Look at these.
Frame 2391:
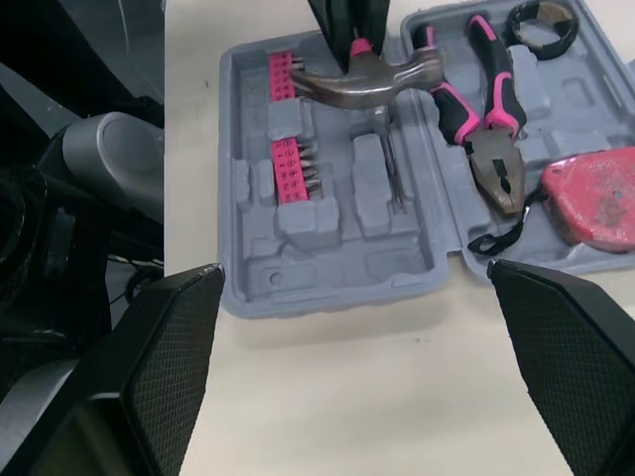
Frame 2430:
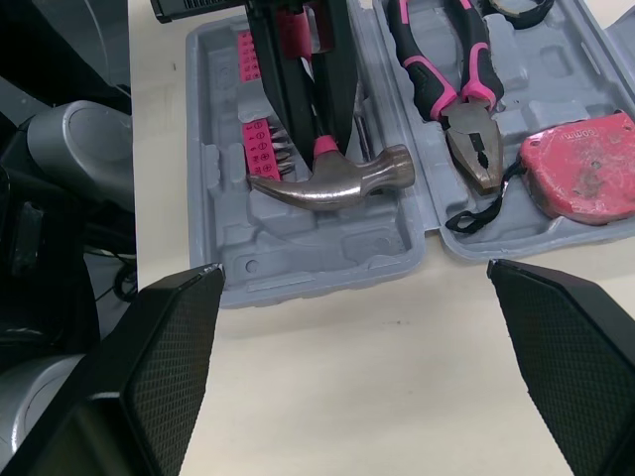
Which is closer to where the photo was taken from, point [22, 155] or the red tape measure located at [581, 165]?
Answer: It's the red tape measure located at [581, 165].
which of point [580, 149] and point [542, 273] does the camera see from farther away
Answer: Point [580, 149] is the farther one.
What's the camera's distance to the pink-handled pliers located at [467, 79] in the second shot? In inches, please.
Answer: Estimated at 8.7 in.
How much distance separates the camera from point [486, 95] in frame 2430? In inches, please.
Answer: 8.5 in.
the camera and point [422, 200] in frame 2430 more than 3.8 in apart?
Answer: Yes
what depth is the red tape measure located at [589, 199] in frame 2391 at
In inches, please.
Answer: I'd estimate 7.8 in.
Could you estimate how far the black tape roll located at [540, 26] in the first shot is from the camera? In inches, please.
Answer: 10.4 in, roughly.
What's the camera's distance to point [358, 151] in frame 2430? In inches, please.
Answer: About 8.5 in from the camera.
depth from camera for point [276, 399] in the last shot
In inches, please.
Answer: About 7.3 in.
